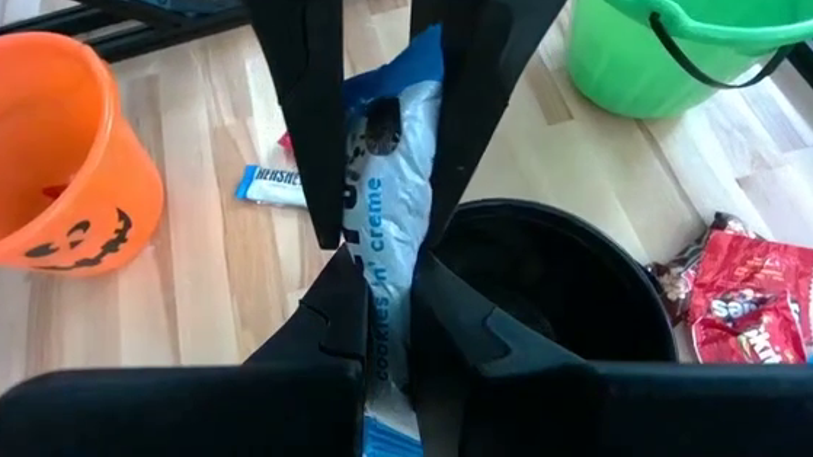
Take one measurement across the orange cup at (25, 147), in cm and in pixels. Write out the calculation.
Physical size ≈ 15.8 cm
Edge pixels: (25, 34), (25, 267)
Size in the image = 267 - 34 = 233 px
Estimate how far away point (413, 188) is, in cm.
8.6
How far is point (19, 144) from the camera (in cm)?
37.1
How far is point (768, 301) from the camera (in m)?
0.304
